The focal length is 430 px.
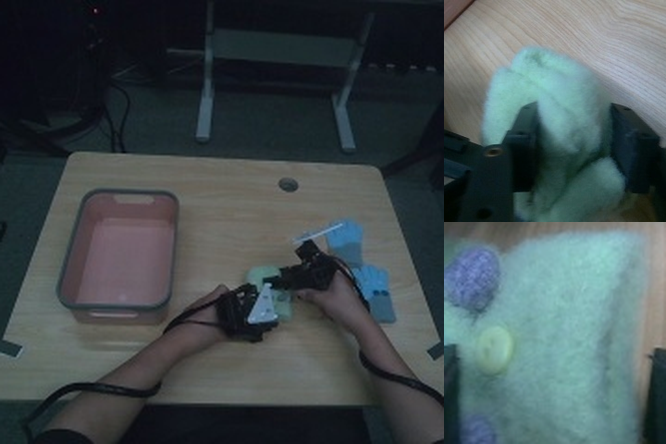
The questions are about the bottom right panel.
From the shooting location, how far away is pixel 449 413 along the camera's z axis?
3.06 inches

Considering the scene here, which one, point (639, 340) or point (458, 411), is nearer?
point (458, 411)

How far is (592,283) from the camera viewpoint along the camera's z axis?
0.095 m

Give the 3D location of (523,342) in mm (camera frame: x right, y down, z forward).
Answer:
(-7, 2, 96)

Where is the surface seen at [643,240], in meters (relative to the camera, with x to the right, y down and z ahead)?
(0.029, -0.030, 0.146)

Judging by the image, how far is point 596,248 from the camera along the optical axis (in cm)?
9.9

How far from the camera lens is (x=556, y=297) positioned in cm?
9.6

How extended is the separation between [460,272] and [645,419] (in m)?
0.055

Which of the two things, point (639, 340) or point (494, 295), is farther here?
point (639, 340)

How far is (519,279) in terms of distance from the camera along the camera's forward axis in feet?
0.334

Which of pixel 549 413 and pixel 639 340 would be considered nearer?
pixel 549 413

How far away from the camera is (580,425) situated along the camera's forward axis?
88mm

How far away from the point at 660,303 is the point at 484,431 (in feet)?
0.235

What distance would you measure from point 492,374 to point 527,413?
0.012 meters

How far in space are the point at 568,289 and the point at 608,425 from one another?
0.101ft

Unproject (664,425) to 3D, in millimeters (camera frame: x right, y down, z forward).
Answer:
(22, 19, 88)

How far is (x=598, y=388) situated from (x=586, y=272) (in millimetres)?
26

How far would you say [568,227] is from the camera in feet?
0.519

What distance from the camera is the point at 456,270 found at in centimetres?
10.2

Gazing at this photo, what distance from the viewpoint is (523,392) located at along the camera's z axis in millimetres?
93

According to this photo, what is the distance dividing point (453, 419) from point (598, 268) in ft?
0.148
